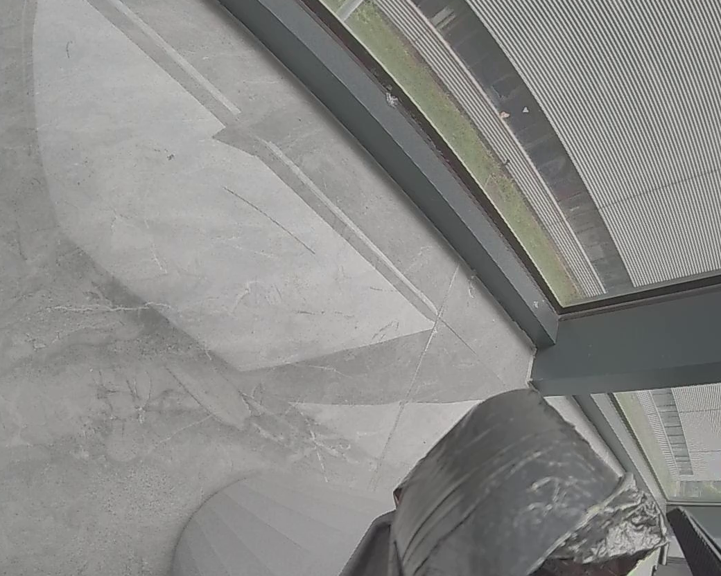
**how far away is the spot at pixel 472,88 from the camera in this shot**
approx. 40.8 centimetres

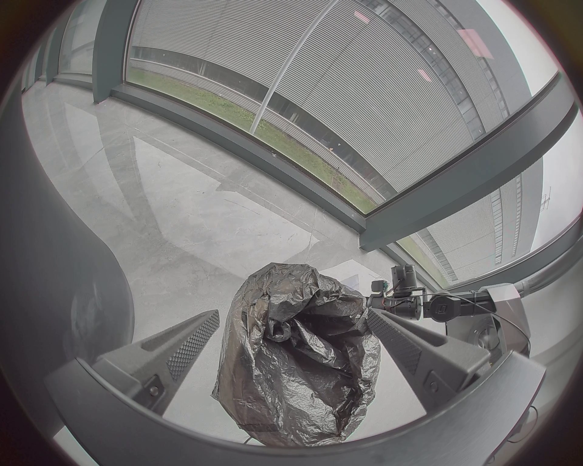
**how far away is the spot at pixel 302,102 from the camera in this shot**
approx. 38.2 centimetres

